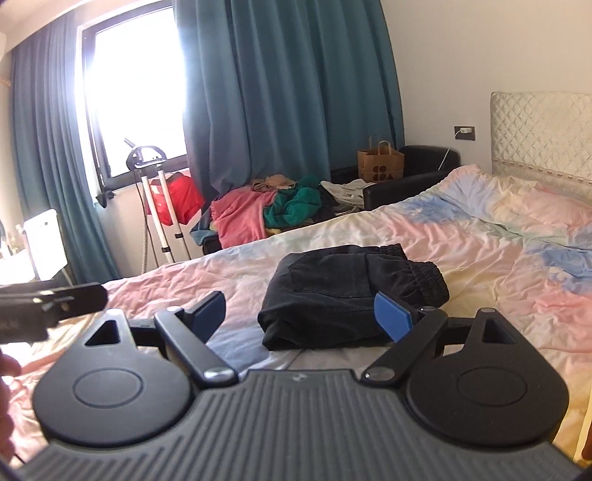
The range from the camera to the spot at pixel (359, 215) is 3.2 ft.
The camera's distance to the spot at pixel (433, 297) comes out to 1.3 ft.
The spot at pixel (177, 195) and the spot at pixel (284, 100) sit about 3.1 ft from each other.
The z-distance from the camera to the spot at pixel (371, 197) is 4.4 ft.
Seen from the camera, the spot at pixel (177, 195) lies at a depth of 4.7 ft.
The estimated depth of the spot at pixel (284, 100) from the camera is 5.6 ft.
